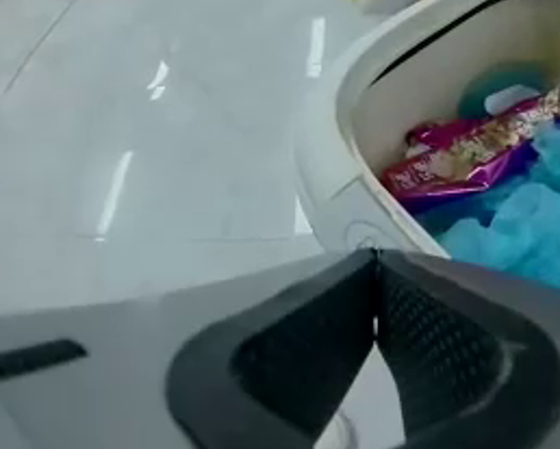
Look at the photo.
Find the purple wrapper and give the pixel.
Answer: (x=469, y=159)
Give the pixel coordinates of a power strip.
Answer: Not found
